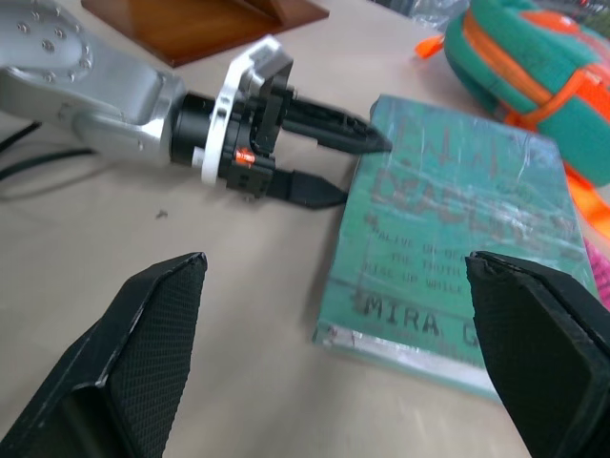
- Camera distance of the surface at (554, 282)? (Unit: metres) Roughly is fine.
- 0.07 m
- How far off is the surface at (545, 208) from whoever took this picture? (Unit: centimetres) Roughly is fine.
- 26 cm
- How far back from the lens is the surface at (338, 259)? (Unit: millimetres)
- 221 mm
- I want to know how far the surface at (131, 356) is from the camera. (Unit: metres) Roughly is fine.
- 0.06 m
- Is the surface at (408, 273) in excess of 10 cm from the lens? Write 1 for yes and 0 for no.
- 1
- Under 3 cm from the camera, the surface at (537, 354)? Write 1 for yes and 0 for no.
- 0
